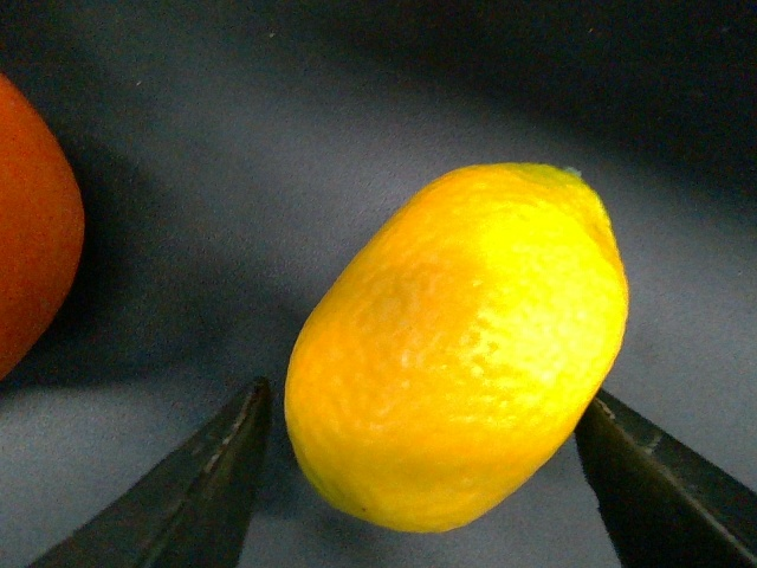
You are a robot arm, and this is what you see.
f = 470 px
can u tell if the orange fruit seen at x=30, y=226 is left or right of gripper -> left
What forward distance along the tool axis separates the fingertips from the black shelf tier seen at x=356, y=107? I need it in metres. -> about 0.062 metres
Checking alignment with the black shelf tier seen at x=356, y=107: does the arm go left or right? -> left
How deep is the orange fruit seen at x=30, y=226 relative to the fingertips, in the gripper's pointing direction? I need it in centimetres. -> about 0.7 centimetres
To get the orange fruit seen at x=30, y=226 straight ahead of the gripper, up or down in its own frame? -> up
